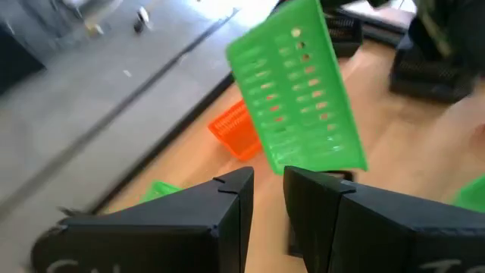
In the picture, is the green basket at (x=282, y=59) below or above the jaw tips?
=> In the picture, the green basket at (x=282, y=59) is above the jaw tips.
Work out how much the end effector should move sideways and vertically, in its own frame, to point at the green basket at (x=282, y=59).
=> You'd move 1.2 centimetres to the right and 5.0 centimetres up.
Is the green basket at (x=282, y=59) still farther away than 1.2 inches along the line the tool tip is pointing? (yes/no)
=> yes
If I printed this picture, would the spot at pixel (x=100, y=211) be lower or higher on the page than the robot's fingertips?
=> The spot at pixel (x=100, y=211) is lower in the picture.
